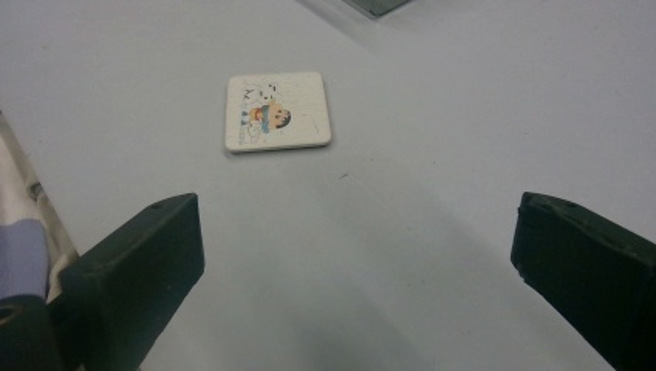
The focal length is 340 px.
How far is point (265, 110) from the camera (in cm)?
19.3
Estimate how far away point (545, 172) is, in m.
0.18
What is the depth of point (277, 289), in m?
0.15
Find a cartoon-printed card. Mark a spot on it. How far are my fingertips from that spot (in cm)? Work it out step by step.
Where the fingertips would meet: at (353, 204), depth ≈ 11.2 cm
Cartoon-printed card: at (276, 110), depth ≈ 19.3 cm
Forward = object depth - fingertip depth = 19.3 - 11.2 = 8.1 cm
Right of the fingertips ≈ -3.8 cm
Down from the fingertips ≈ -4.9 cm
Total distance = √(forward² + right² + down²) = √(8.1² + (-3.8)² + (-4.9)²) = 10.2 cm
